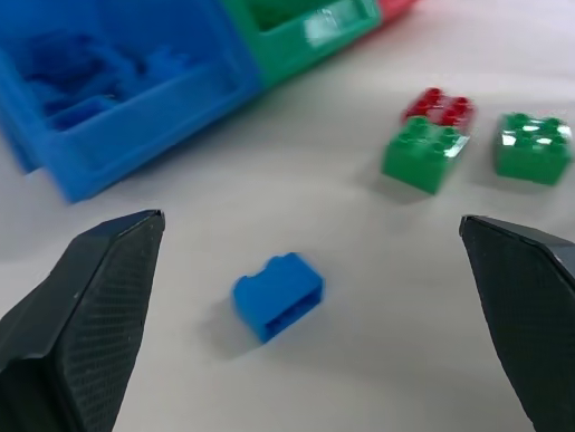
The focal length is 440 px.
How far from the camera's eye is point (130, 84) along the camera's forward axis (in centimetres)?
27.5

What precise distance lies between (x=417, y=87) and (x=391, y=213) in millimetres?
123

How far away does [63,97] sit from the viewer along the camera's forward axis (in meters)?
0.269

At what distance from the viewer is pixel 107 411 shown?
0.071 metres

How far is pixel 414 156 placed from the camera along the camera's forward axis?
225mm

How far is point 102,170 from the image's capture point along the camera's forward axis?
0.199 metres

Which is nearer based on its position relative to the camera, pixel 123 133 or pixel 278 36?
pixel 123 133

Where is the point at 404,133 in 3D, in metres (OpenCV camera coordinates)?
(0.062, -0.044, 0.234)

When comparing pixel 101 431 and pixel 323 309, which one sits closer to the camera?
pixel 101 431

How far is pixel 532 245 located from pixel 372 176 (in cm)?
16.4

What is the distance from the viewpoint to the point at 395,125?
27.1cm

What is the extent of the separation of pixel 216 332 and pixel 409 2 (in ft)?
0.960

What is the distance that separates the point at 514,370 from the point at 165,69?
242mm

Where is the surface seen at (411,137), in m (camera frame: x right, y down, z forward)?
(0.066, -0.042, 0.233)

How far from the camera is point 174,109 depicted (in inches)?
8.62

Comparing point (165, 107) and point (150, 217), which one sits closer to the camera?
point (150, 217)

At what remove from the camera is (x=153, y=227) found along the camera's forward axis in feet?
0.315
